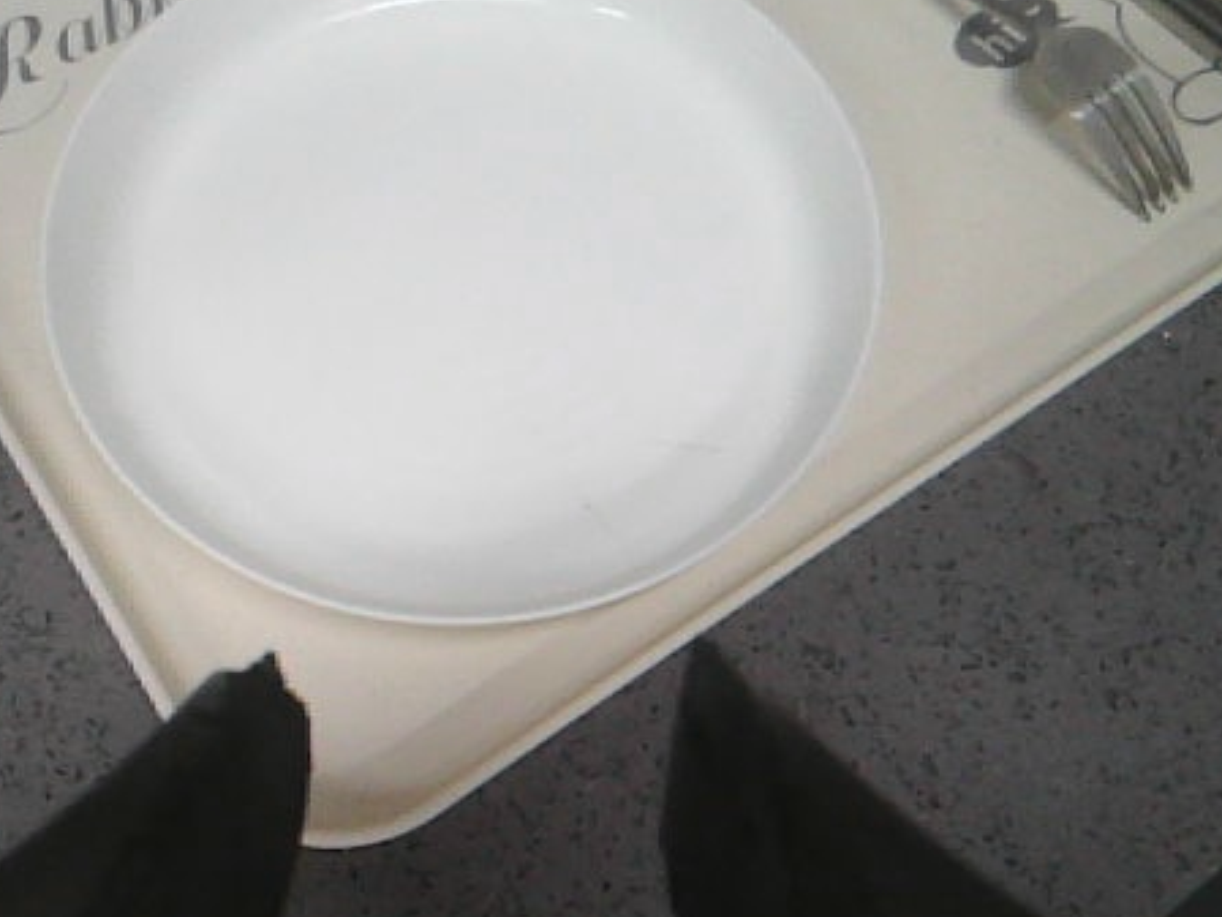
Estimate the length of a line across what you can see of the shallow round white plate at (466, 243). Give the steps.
Physical size ≈ 18.5 cm
Edge pixels: (44, 266), (877, 266)
Size in the image = 877 - 44 = 833 px
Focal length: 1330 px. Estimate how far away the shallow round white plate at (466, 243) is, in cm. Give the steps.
Depth = focal length · physical size / size in the image = 1330 · 18.5 / 833 = 29.5 cm
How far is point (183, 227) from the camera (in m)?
0.317
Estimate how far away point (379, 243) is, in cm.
31.6
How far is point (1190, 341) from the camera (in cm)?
30.8
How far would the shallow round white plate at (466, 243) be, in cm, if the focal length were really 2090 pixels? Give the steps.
Depth = focal length · physical size / size in the image = 2090 · 18.5 / 833 = 46.4 cm
